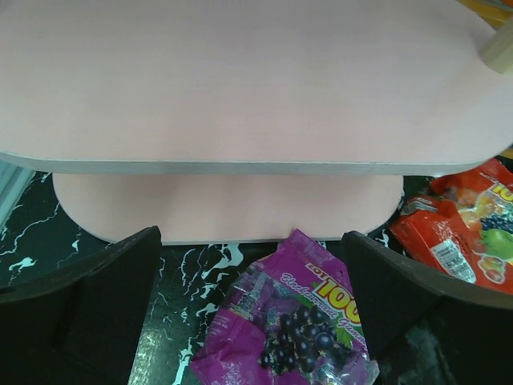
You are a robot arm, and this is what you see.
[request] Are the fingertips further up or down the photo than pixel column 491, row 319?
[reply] up
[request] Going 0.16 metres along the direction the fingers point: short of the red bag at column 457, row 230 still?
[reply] nope
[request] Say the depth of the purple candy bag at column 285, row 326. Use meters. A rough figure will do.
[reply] 0.27
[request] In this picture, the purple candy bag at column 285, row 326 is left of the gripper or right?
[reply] right
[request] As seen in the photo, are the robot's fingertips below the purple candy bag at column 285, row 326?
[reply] nope
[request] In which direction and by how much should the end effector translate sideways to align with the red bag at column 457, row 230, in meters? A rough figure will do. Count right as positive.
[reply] +0.21
